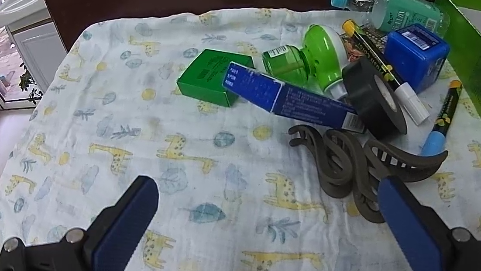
Suppose the black tape roll gets flicked horizontally so it leaves the picture as soon as possible. Does it go right or left? Right.
If the black tape roll were pushed sideways toward the image's middle, would it go left or right? Left.
